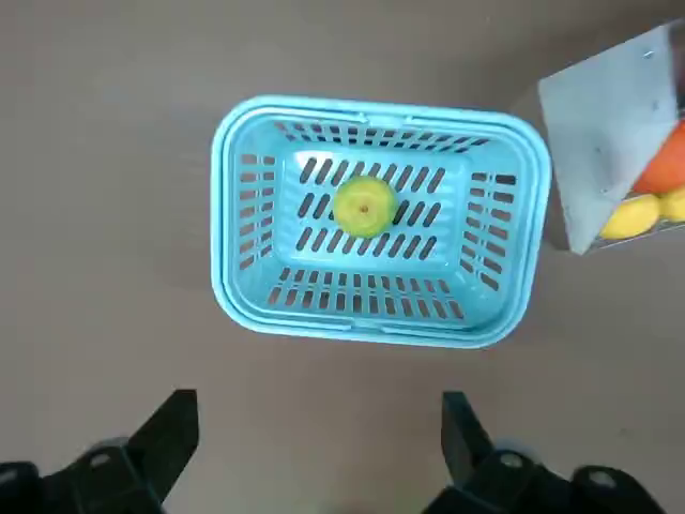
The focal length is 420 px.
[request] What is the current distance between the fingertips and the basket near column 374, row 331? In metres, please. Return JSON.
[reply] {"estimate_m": 0.280}
